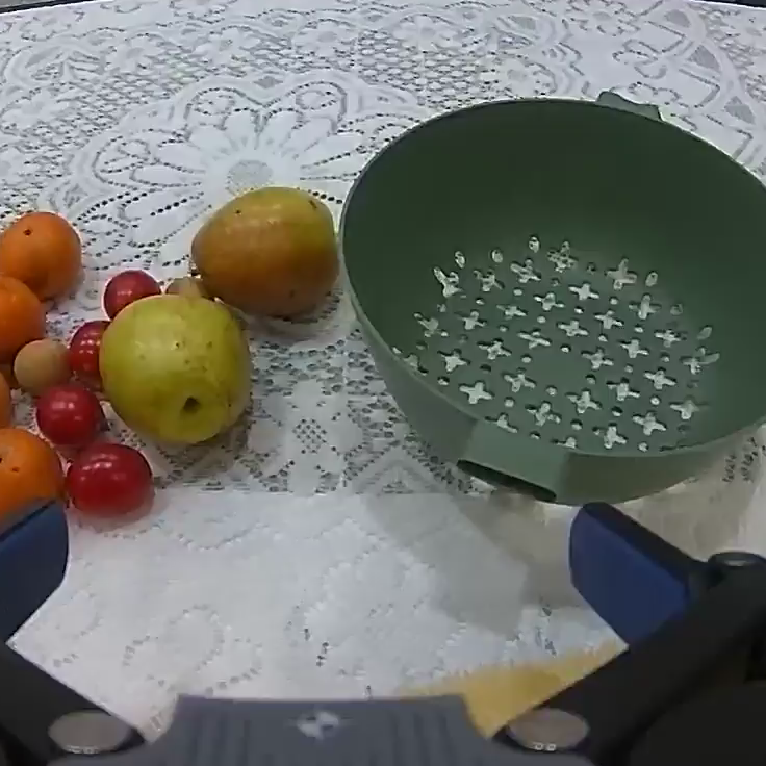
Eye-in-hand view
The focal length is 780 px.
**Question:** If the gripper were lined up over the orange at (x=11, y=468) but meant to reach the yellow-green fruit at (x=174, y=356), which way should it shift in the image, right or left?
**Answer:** right

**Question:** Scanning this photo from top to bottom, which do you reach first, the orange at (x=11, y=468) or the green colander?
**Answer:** the green colander

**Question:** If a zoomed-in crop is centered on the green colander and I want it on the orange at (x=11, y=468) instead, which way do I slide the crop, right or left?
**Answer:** left

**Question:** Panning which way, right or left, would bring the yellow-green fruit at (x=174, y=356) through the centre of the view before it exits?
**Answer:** left

